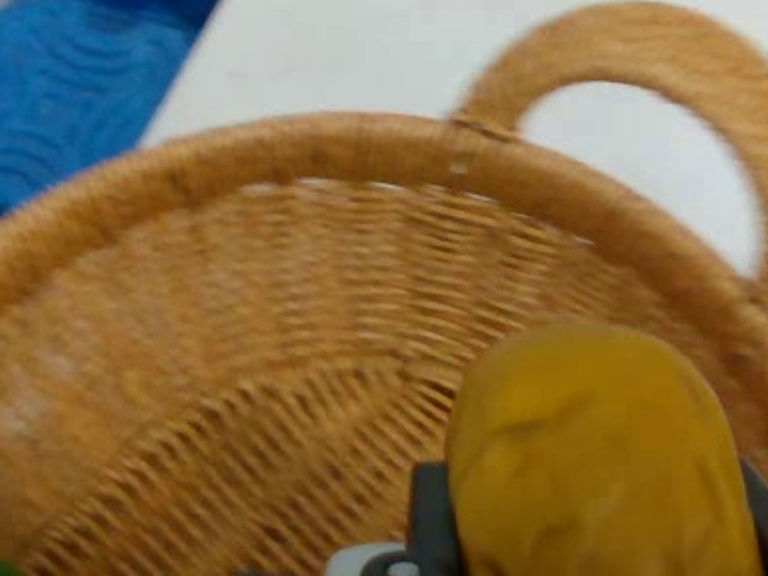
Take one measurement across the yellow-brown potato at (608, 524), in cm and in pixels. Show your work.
True size ≈ 3.8 cm
Opposite edges: (465, 554), (742, 497)
Size in pixels = sqrt((742 - 465)^2 + (554 - 497)^2) = 283 px
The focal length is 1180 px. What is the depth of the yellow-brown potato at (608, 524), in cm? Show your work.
Depth = focal length * true size / size in pixels = 1180 * 3.8 / 283 = 15.8 cm
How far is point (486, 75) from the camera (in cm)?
32.0
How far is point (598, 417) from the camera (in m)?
0.17
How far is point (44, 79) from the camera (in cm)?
50.9
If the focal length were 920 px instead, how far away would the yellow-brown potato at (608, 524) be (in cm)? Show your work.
Depth = focal length * true size / size in pixels = 920 * 3.8 / 283 = 12.4 cm
